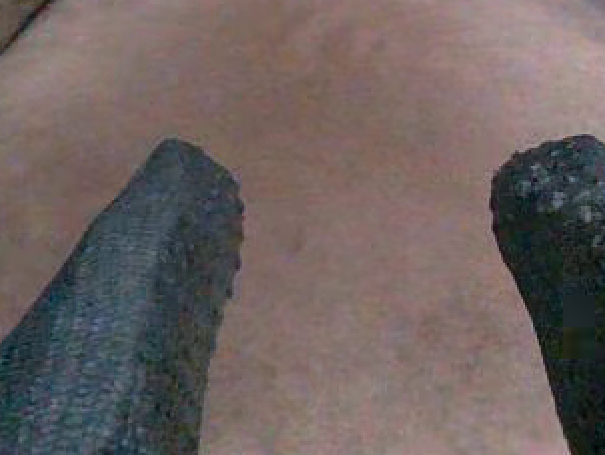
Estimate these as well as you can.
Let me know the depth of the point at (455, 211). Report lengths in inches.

20 in

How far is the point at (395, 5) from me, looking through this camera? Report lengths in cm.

64 cm

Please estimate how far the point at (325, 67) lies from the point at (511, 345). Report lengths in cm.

24 cm

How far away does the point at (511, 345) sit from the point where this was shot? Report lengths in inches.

19 in

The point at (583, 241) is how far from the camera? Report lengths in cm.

8 cm

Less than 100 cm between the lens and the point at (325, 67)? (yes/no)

Yes

